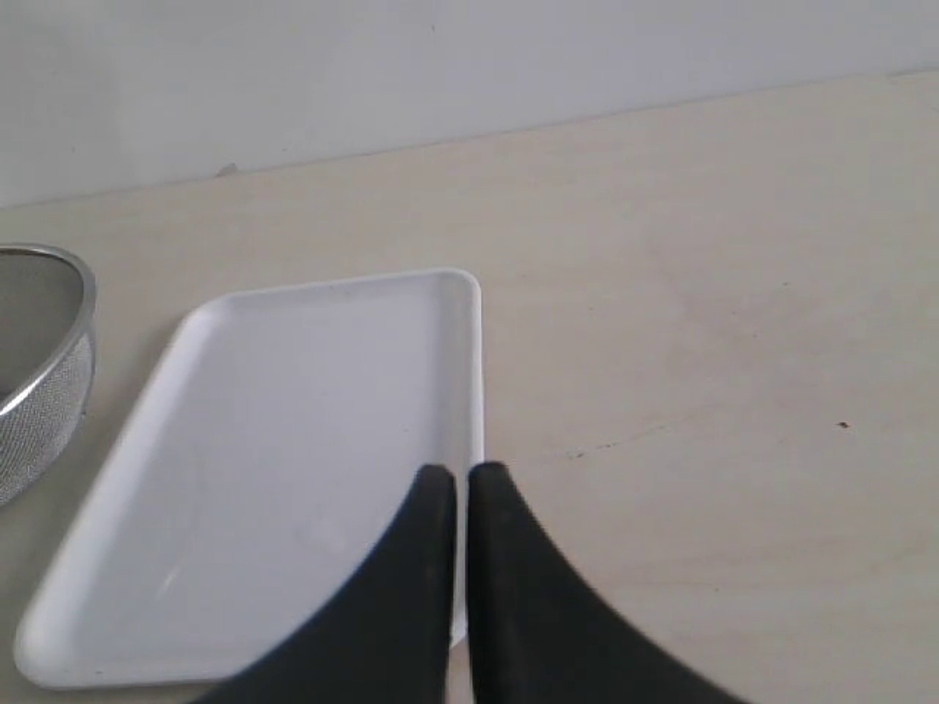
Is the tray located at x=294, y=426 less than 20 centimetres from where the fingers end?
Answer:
no
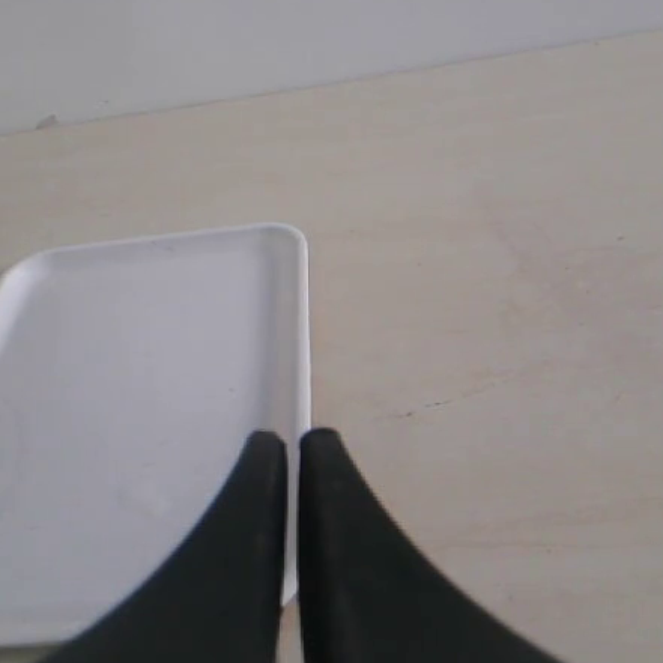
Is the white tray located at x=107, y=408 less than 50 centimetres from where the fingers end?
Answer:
yes
